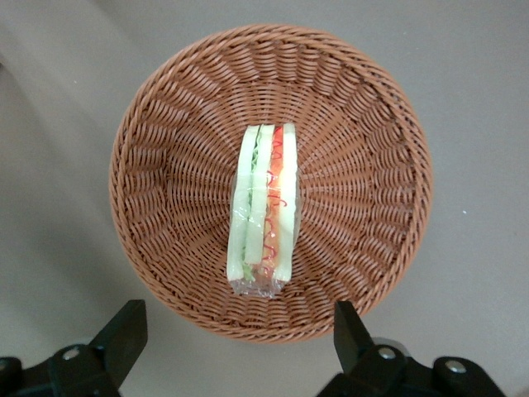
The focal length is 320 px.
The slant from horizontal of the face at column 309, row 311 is 60°.
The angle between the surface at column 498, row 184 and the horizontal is 0°.
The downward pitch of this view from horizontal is 80°.
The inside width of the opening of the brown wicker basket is 27 cm.
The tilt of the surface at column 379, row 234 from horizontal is 63°.
